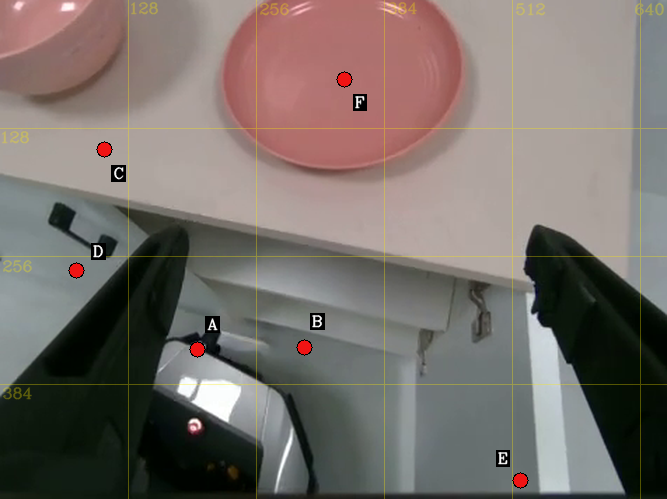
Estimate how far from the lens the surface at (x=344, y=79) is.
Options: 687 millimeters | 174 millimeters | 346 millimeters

346 millimeters

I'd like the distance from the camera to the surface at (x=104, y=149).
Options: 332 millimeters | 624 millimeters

332 millimeters

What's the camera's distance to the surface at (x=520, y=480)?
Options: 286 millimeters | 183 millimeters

286 millimeters

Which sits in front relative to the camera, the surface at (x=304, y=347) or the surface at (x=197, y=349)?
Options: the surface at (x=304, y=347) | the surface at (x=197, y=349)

the surface at (x=197, y=349)

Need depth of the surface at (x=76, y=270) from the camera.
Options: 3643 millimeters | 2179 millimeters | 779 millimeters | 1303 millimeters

779 millimeters

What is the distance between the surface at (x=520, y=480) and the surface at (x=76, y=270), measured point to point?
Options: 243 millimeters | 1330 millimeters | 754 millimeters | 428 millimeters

754 millimeters

